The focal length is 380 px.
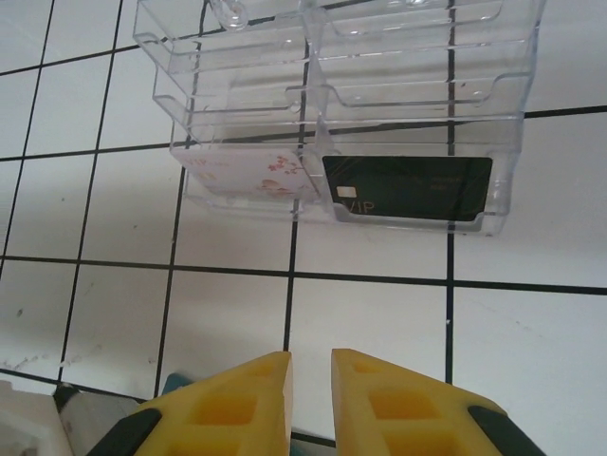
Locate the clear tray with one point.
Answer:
(517, 85)

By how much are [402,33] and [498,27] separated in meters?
0.059

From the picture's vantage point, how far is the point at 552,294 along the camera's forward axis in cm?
19.9

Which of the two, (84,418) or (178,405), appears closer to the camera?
(178,405)

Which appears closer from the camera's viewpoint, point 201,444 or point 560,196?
point 201,444

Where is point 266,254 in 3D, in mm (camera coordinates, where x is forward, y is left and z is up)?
(261, 26, -15)

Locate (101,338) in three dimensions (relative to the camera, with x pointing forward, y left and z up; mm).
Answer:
(299, 162, -86)

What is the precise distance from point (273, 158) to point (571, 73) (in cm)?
17.8

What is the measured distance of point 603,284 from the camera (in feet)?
0.629

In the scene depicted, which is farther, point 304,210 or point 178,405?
point 304,210

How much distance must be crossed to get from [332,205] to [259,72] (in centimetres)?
12.5

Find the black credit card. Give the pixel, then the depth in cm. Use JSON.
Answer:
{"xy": [408, 186], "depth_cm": 20.2}

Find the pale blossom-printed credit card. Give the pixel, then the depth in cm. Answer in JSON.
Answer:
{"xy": [242, 176], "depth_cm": 24.4}

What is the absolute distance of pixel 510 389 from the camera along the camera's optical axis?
0.198 meters

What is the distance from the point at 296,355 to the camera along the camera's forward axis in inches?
9.51

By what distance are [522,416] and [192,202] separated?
9.95 inches

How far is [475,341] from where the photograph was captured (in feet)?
0.680

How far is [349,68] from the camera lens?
26.3 cm

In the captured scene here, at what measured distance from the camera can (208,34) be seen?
0.315 metres

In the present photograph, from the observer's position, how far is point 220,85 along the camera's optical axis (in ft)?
0.986
